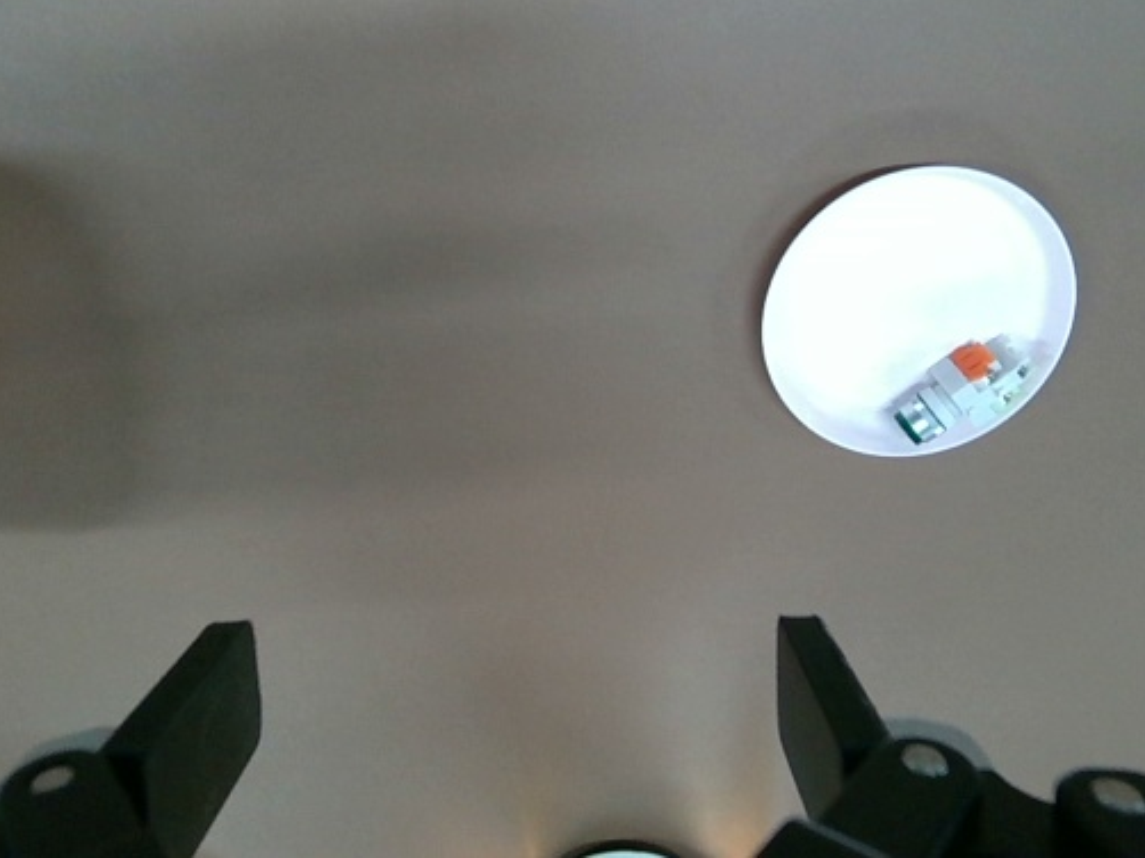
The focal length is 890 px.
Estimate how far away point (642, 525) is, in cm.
59.8
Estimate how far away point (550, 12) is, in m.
0.476
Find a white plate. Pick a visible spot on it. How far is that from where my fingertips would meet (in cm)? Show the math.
Where the fingertips would meet: pixel (517, 635), depth ≈ 16.4 cm
White plate: pixel (931, 258), depth ≈ 52.4 cm
Ahead = object depth − fingertip depth = 52.4 − 16.4 = 36.0 cm
Right of the fingertips ≈ 22.3 cm
Down from the fingertips ≈ -9.2 cm
Distance = √(ahead² + right² + down²) = √(36.0² + 22.3² + (-9.2)²) = 43.3 cm
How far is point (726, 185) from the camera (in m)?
0.512
